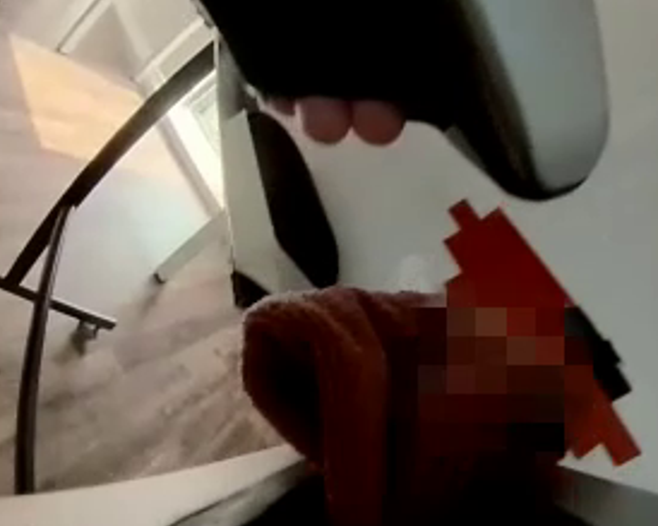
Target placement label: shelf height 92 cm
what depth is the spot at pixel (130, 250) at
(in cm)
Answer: 126.7
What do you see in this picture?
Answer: A dark red cloth lies near a white surface below black and white gripper parts, with a wood-look floor and a dark metal frame off to the left and a pixelated patch over part of the view.
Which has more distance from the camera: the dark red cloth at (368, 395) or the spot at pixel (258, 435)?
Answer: spot at pixel (258, 435)
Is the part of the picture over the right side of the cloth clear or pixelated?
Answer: Pixelated
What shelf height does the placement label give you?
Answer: 92 cm
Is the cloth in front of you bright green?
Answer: No, it isn't.
